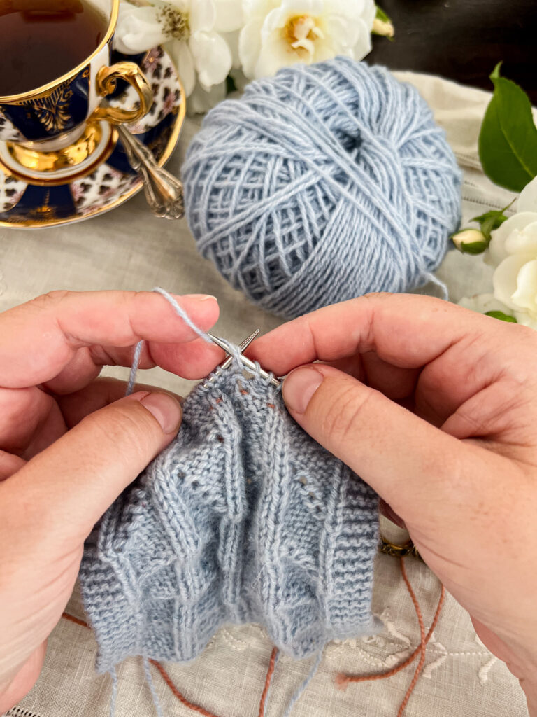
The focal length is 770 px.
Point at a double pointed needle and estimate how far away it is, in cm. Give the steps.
Pixel: (244, 358)
Edge pixels: (210, 333), (279, 382)
Size in the image = √((279 − 210)² + (382 − 333)²) = 85 px
Physical size ≈ 2.6 cm
Distance from the camera = focal length × physical size / size in the image = 770 × 2.6 / 85 = 23.6 cm
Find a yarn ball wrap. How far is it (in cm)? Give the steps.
Pixel: (322, 186)
Edge pixels: (187, 202), (457, 171)
Size in the image = √((457 − 187)² + (202 − 171)²) = 272 px
Physical size ≈ 9.5 cm
Distance from the camera = focal length × physical size / size in the image = 770 × 9.5 / 272 = 26.9 cm
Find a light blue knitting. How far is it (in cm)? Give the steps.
Pixel: (233, 536)
Edge pixels: (89, 616), (351, 472)
Size in the image = √((351 − 89)² + (616 − 472)²) = 299 px
Physical size ≈ 9.3 cm
Distance from the camera = focal length × physical size / size in the image = 770 × 9.3 / 299 = 23.9 cm
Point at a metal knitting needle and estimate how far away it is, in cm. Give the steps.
Pixel: (246, 361)
Edge pixels: (208, 335), (279, 384)
Size in the image = √((279 − 208)² + (384 − 335)²) = 86 px
Physical size ≈ 2.7 cm
Distance from the camera = focal length × physical size / size in the image = 770 × 2.7 / 86 = 24.2 cm
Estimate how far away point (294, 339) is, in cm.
24.8
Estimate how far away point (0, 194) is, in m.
0.302
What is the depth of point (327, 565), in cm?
23.3
